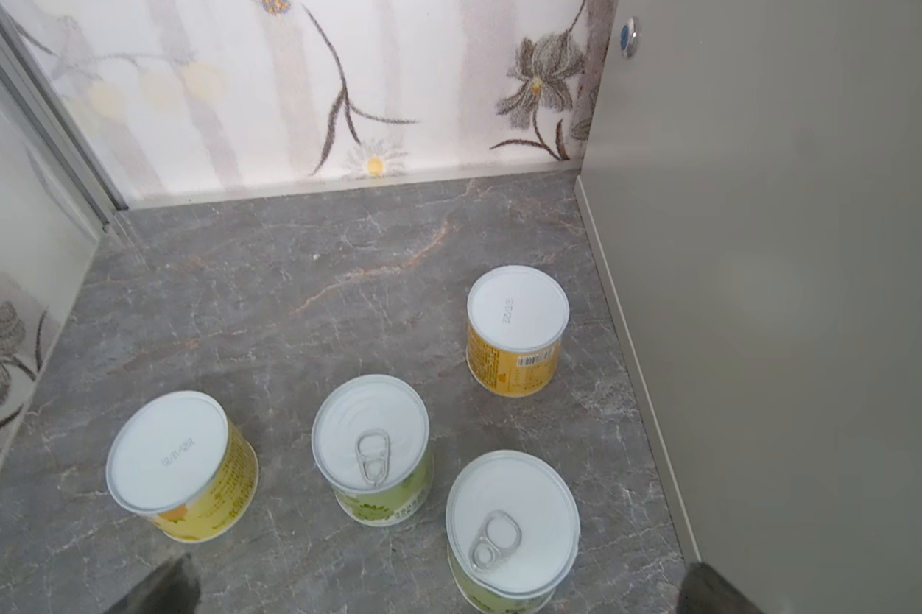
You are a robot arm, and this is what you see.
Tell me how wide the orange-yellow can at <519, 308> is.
2.7 in
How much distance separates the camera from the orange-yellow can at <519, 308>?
14.4 in
